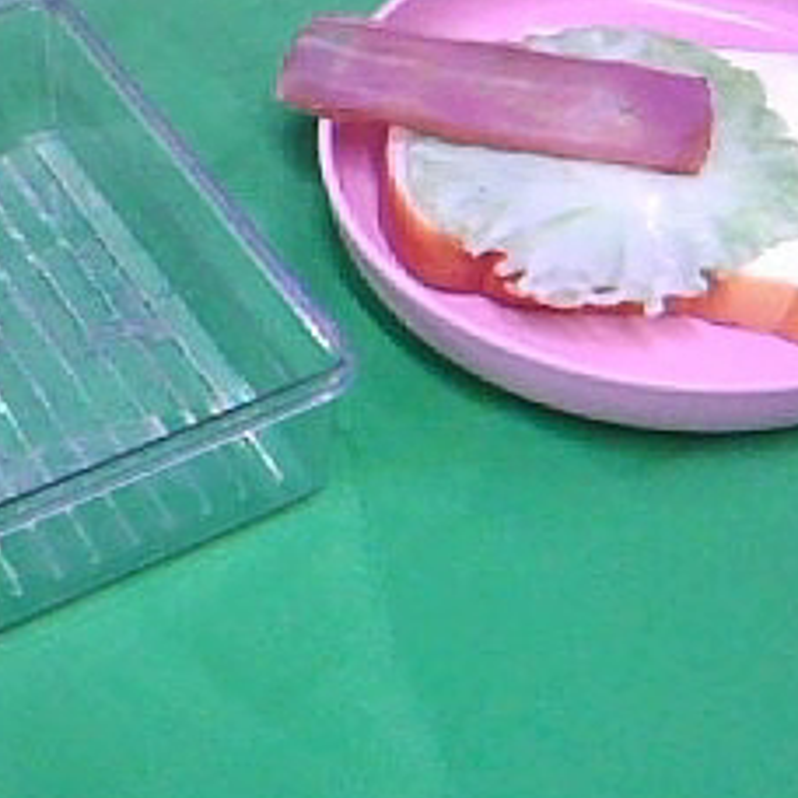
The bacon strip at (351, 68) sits 514 millimetres from the camera.
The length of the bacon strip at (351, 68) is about 125 millimetres.
